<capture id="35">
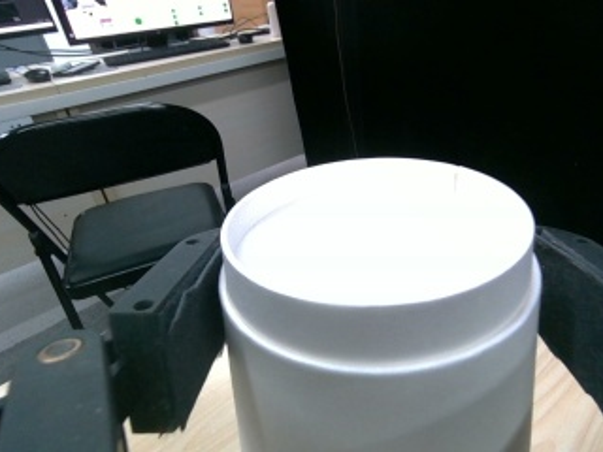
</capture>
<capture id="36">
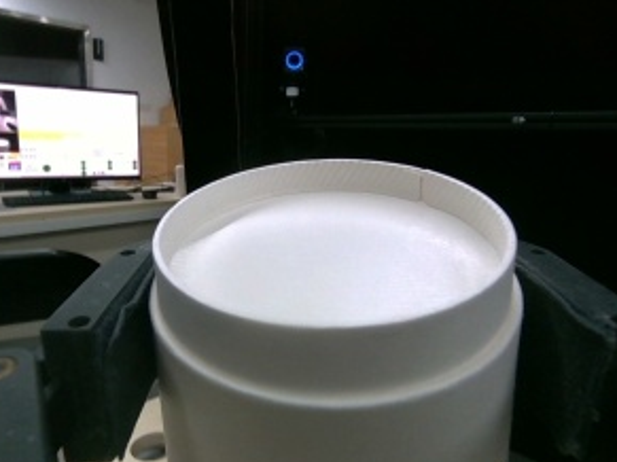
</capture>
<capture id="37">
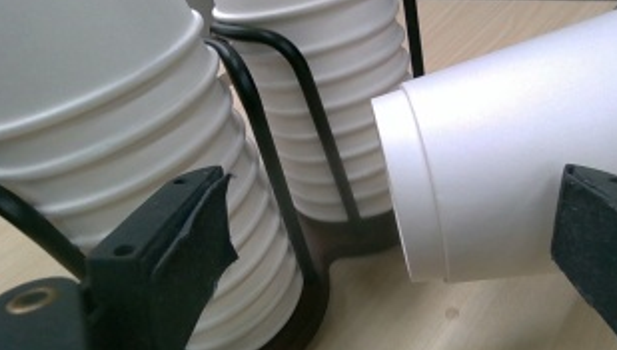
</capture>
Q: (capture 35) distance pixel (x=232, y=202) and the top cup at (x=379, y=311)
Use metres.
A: Close to 1.051 m.
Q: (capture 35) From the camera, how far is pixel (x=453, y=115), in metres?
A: Around 1.075 m.
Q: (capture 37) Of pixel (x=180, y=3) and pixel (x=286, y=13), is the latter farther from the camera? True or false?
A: true
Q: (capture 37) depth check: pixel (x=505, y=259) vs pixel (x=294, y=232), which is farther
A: It would be pixel (x=294, y=232).
